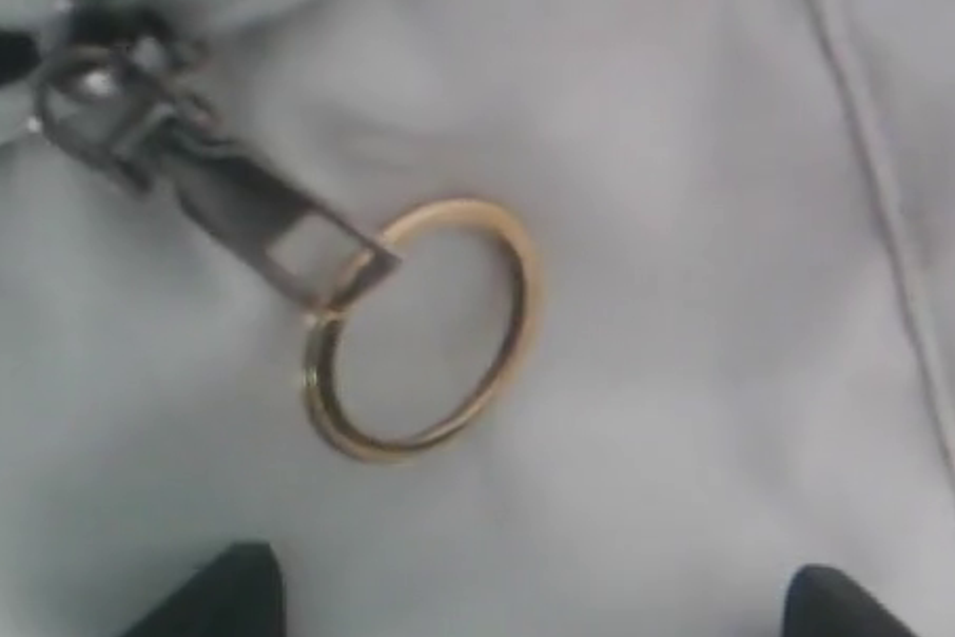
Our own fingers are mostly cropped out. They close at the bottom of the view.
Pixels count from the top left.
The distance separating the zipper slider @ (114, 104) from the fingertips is 72 millimetres.
